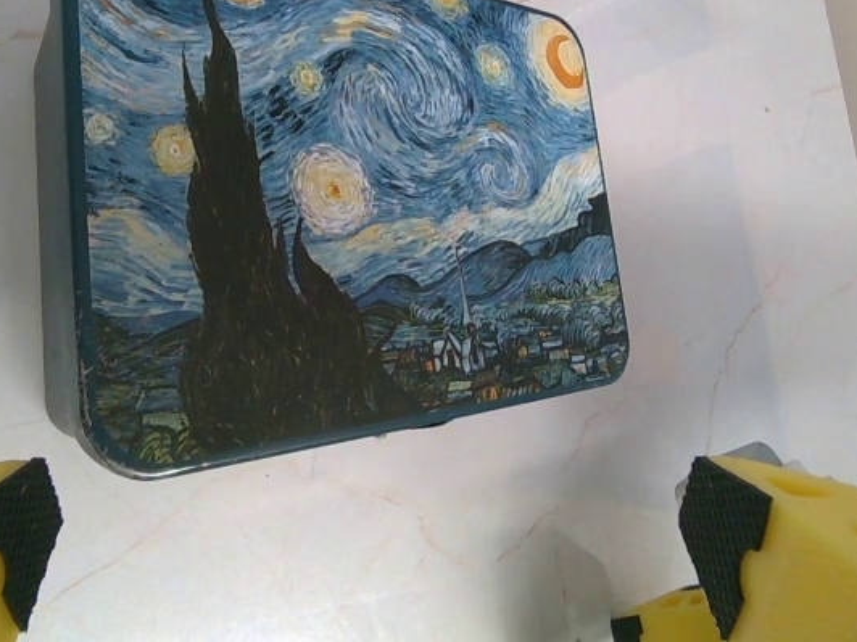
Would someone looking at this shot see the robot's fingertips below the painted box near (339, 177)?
yes
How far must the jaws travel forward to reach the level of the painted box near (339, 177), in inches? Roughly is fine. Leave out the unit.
3
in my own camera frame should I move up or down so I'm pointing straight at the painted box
up
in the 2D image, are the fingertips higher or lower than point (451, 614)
higher
